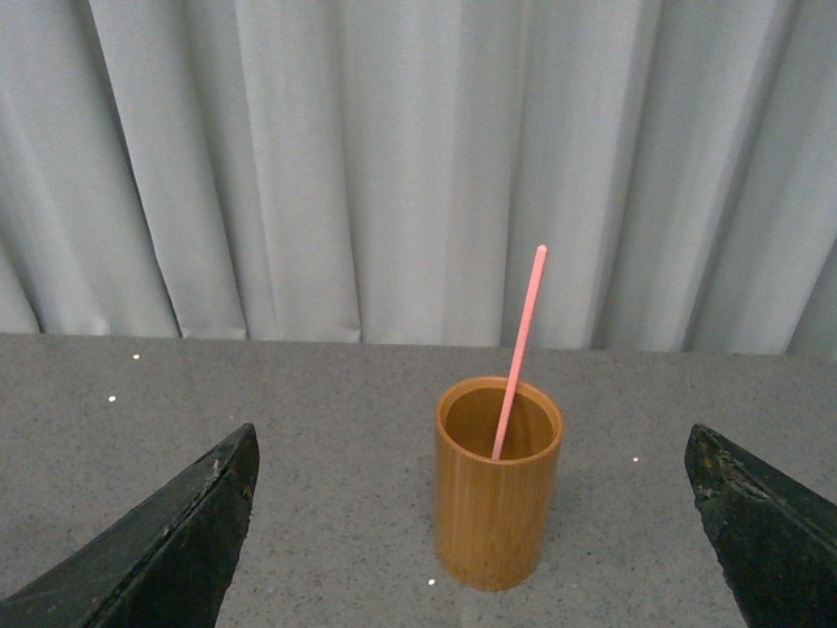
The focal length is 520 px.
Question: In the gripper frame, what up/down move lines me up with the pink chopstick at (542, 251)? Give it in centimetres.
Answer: 7cm down

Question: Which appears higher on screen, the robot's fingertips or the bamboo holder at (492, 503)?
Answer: The robot's fingertips

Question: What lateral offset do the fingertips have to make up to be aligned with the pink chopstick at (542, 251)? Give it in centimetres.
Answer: 7cm to the right

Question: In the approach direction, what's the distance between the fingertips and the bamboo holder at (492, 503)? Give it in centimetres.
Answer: Around 14cm

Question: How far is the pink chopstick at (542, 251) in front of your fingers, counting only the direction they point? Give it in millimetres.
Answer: Around 251mm

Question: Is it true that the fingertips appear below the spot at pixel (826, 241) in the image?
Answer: Yes

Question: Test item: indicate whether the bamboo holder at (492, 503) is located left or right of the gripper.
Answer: Right

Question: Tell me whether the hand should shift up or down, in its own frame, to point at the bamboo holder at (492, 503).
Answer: Down

